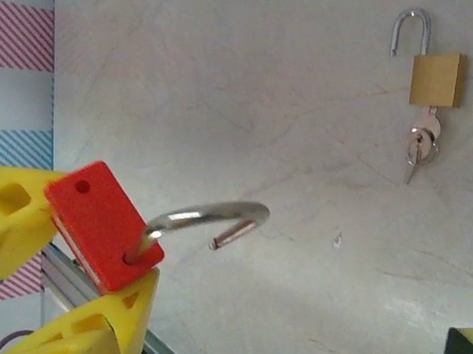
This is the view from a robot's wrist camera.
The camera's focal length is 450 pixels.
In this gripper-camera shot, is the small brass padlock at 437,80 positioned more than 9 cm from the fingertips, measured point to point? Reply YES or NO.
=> YES
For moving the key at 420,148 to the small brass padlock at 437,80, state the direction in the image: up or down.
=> up
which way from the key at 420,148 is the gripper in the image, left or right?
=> left
